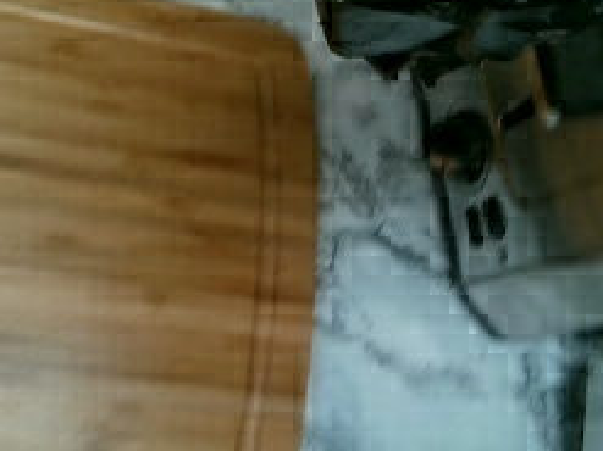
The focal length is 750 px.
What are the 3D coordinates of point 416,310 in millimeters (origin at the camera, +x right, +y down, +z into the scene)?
(53, 39, 348)

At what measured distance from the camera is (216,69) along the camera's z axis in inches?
12.86

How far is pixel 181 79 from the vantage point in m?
0.322

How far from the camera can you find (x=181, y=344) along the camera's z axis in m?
0.299

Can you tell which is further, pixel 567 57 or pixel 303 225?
pixel 303 225

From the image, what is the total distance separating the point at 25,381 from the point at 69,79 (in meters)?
0.123

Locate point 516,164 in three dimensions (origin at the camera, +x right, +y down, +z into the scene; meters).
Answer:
(0.079, -0.023, 0.281)

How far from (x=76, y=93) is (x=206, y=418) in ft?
0.466

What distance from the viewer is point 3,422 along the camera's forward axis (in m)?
0.276

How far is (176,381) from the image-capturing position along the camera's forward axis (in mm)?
296

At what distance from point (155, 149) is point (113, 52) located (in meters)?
0.046

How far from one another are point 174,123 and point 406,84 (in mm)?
122

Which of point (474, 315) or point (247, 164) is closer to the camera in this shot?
point (247, 164)

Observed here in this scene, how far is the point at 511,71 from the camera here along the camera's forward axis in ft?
0.908

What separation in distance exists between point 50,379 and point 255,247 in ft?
0.313

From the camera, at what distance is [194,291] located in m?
0.305

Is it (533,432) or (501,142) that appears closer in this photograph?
(501,142)

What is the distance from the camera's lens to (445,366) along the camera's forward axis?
34.7 centimetres

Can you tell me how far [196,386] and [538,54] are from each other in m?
0.176

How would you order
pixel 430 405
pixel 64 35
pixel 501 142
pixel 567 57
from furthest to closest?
pixel 430 405 > pixel 64 35 > pixel 501 142 > pixel 567 57

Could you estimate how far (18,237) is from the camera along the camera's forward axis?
290 millimetres

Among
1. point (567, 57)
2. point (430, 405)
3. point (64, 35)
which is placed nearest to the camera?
point (567, 57)

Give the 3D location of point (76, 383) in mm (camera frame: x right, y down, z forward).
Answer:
(-85, 60, 286)
